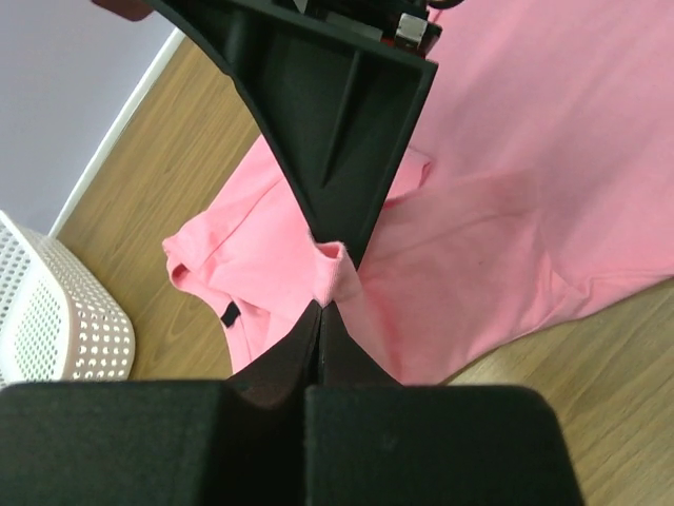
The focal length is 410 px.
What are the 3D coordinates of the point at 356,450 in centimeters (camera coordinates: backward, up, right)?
(-3.1, -1.4, 0.1)

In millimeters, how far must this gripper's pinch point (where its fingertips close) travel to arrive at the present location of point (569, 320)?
166

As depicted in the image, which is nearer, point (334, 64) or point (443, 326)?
point (334, 64)

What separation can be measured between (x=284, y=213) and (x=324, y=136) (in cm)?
22.4

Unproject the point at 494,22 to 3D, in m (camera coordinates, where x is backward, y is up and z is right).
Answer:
(-0.300, 0.174, 0.114)

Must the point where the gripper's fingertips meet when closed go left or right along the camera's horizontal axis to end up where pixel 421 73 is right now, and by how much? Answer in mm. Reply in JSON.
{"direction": "right", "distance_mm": 31}

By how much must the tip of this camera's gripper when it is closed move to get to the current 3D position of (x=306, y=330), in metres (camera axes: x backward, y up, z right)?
(0.038, -0.003, -0.003)

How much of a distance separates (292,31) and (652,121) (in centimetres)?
22.3

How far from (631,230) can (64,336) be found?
43.5 cm

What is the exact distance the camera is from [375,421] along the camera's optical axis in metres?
0.032

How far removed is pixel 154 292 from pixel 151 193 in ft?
0.416

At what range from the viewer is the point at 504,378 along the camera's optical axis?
0.818 ft

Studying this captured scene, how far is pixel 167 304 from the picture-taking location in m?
0.433

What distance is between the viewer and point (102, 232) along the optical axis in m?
0.537

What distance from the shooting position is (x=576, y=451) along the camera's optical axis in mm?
223

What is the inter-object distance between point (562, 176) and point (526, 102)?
2.35 inches

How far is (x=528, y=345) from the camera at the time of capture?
0.247 metres

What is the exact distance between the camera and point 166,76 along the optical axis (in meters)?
0.538

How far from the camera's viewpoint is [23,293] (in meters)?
0.598

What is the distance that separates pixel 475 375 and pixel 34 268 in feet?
2.070

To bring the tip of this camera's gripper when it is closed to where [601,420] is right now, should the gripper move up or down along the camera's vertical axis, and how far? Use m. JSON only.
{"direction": "down", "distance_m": 0.071}

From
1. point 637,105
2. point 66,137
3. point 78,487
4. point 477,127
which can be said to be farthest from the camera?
point 66,137

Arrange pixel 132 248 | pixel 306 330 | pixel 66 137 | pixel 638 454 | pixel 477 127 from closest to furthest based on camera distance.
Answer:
pixel 306 330 < pixel 638 454 < pixel 477 127 < pixel 132 248 < pixel 66 137

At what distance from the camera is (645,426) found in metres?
0.210

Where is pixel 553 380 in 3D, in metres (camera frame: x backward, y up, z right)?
(-0.236, -0.070, 0.123)

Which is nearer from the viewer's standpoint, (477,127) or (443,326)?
(443,326)

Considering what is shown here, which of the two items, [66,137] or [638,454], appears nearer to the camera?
[638,454]
